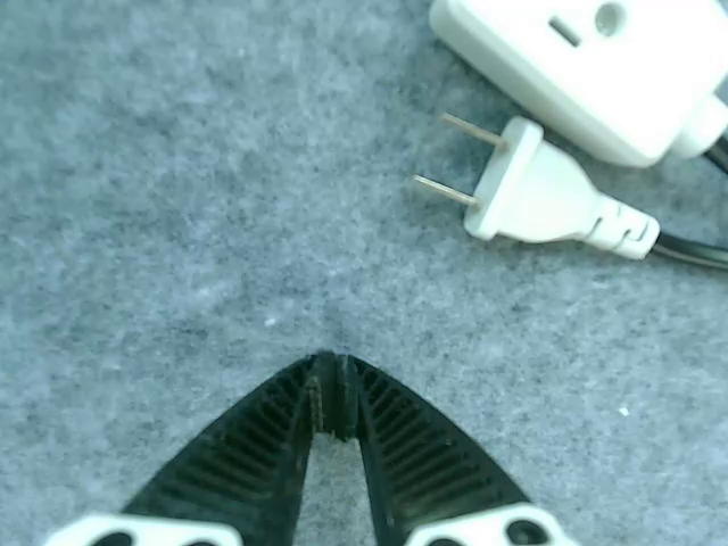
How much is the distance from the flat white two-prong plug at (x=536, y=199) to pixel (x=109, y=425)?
Roughly 4.4in.
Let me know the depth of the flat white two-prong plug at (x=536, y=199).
Roughly 4.0in.
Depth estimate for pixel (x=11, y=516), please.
Roughly 5.1in.
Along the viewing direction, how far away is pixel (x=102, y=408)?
Roughly 4.8in.
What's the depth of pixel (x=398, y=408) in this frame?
Roughly 4.0in.
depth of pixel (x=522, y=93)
Roughly 3.8in.
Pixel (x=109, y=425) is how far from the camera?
Roughly 4.9in.
